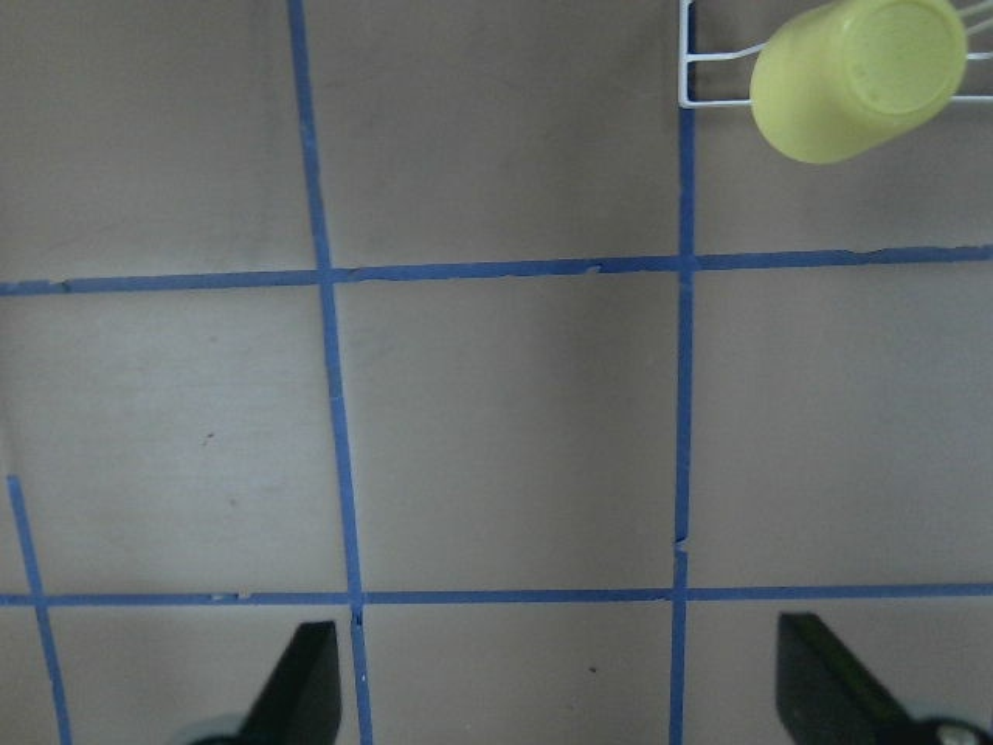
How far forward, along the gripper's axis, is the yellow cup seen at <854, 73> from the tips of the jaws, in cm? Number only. 15.2
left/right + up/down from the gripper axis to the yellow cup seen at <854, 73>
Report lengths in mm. right by 132, then up by 164
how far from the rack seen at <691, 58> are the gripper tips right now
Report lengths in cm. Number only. 38.1
